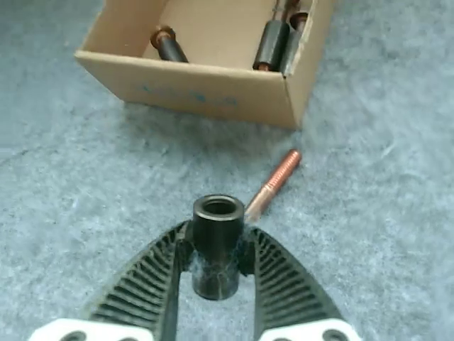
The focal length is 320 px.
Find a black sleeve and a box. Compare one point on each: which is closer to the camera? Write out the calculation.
Black sleeve: at (214, 245), depth ≈ 10.9 cm
Box: at (206, 88), depth ≈ 19.5 cm
Depths: 10.9 < 19.5
Closer to the camera: black sleeve
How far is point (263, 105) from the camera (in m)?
0.191
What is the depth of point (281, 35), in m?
0.218
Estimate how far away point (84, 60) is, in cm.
22.2
